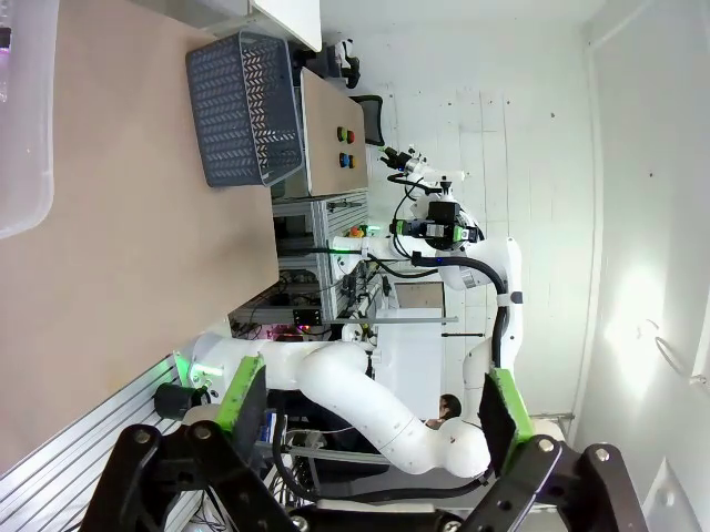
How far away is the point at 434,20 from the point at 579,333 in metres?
3.175

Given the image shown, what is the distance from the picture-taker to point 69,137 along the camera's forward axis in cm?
42.1

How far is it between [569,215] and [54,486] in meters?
3.701

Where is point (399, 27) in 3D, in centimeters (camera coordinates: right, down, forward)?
(39.9, -218.4, 311.7)

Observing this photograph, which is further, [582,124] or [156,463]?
[582,124]

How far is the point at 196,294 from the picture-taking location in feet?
2.351

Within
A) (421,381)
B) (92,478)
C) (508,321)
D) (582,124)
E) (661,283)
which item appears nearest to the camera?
(92,478)

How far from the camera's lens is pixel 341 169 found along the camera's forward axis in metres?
2.287

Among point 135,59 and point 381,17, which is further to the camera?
point 381,17

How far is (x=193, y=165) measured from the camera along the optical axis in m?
0.704

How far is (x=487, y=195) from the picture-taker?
3299 mm

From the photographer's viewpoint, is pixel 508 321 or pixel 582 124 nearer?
pixel 508 321

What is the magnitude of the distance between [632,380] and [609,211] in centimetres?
144.5

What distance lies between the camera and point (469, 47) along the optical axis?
302.2 centimetres

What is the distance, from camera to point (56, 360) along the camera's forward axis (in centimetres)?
40.4

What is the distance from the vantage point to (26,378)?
0.354 m

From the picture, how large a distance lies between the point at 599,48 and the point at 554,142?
39.68 inches

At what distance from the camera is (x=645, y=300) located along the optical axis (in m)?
2.373

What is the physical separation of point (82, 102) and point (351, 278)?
1.793 metres

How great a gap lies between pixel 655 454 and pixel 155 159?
312.2 cm

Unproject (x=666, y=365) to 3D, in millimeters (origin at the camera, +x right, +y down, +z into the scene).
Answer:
(2042, 613, 2029)

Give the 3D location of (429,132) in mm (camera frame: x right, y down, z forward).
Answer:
(646, -1207, 3302)

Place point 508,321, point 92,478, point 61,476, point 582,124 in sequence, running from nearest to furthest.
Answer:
point 61,476 → point 92,478 → point 508,321 → point 582,124
